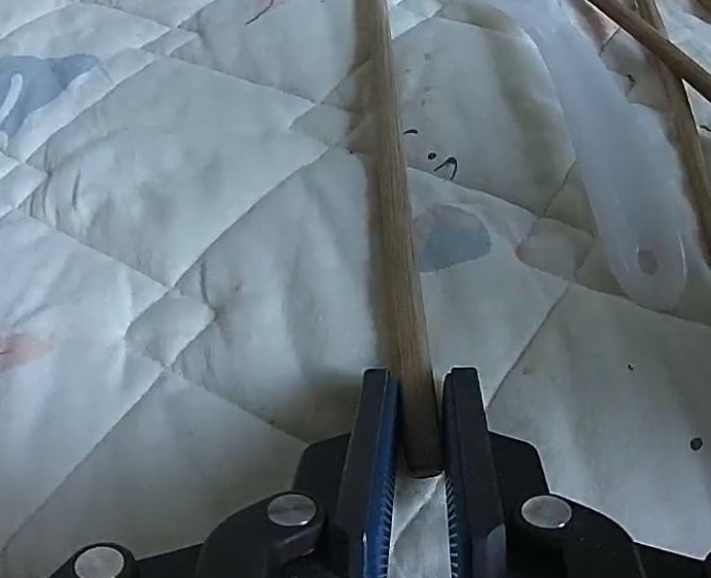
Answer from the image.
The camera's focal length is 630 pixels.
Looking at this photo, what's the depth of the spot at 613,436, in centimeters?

12.4 cm

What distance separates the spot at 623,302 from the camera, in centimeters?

14.3 cm

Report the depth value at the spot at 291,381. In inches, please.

5.3 in

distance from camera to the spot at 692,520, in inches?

4.4 in

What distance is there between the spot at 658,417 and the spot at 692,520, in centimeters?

2.5 cm

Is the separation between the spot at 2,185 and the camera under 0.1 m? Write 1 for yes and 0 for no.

0

